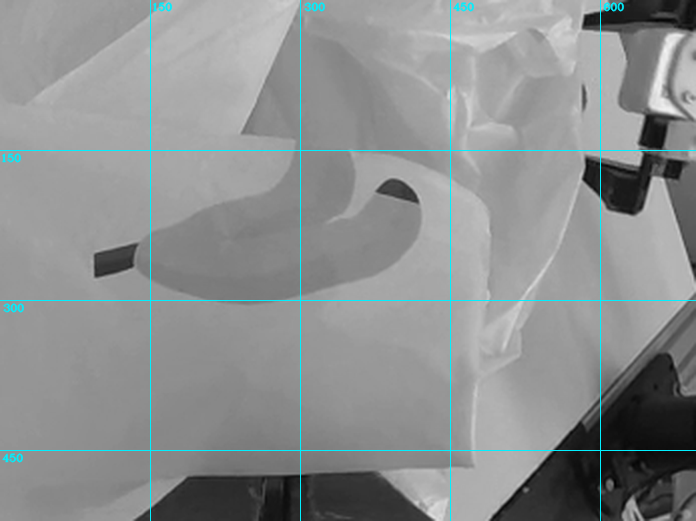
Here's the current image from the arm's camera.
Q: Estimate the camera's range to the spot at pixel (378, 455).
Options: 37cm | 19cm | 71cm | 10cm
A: 10cm
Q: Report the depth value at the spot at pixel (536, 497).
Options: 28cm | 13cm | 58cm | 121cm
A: 58cm
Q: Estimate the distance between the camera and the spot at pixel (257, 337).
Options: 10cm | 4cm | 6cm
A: 10cm
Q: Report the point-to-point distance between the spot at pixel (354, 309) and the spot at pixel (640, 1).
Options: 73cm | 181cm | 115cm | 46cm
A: 46cm
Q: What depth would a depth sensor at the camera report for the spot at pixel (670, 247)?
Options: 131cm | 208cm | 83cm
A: 83cm
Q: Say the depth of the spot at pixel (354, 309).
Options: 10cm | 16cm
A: 10cm
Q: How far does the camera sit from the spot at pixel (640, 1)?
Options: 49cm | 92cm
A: 49cm
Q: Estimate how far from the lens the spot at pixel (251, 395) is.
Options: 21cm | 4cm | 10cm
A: 10cm
